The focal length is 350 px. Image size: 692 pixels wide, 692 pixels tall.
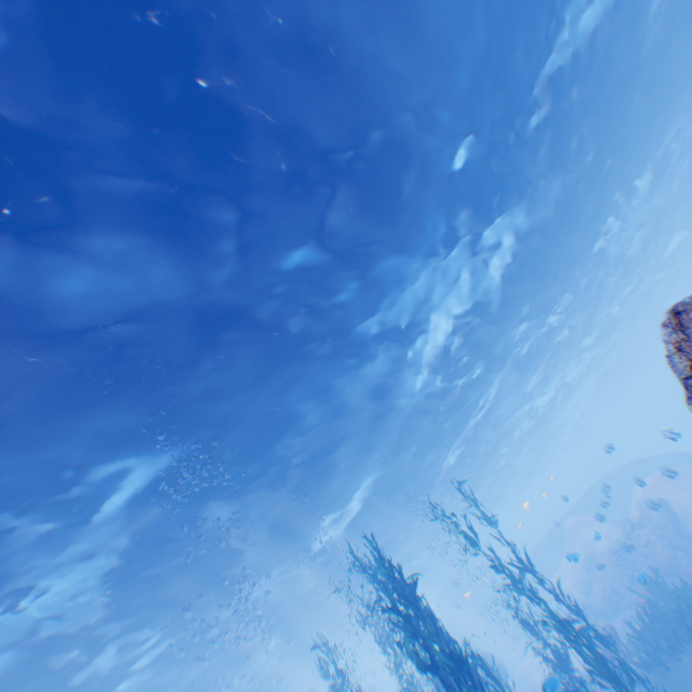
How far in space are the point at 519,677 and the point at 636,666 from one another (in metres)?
13.5

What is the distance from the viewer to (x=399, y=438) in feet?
62.8

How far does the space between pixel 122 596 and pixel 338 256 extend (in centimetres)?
1456

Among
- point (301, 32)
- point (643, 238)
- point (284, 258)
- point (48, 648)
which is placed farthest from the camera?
point (643, 238)

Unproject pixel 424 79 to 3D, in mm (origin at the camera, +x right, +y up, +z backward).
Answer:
(2074, 7053, -9156)

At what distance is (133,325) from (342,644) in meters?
42.5

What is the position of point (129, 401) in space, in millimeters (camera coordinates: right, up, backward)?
(-5659, -1453, -9031)

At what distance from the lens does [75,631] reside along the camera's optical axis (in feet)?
40.3

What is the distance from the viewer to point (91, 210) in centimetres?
662

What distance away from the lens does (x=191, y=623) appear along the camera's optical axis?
1655 centimetres

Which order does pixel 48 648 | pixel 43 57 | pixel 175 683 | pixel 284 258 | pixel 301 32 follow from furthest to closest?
pixel 175 683, pixel 48 648, pixel 284 258, pixel 301 32, pixel 43 57

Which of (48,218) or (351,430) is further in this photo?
(351,430)

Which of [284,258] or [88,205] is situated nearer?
[88,205]

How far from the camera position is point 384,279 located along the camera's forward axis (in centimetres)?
1212

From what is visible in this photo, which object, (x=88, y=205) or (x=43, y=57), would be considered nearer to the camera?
(x=43, y=57)

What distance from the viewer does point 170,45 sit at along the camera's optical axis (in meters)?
6.10

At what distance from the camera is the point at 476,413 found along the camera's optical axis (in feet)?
78.7

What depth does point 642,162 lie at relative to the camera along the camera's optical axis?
62.1 ft

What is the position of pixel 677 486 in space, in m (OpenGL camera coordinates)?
(20.95, -8.85, -21.88)

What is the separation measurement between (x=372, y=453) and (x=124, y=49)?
56.3ft

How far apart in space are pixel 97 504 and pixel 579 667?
2685 cm

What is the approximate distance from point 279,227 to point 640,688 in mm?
18474

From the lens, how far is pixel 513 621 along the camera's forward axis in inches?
1331
